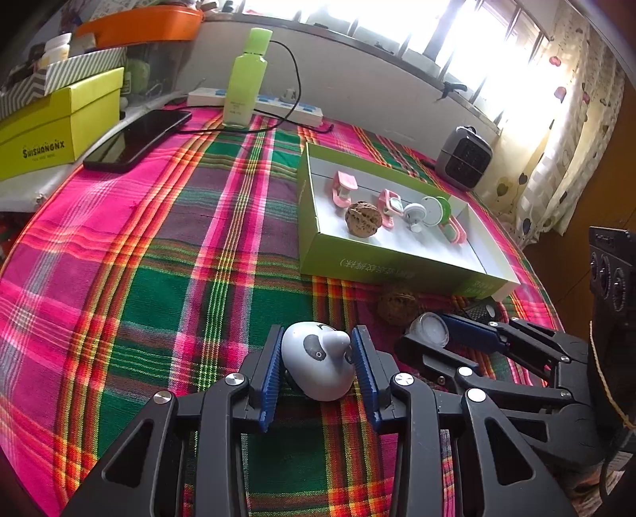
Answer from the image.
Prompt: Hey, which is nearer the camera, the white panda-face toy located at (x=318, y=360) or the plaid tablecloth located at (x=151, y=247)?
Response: white panda-face toy

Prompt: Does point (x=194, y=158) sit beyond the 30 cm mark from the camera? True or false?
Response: false

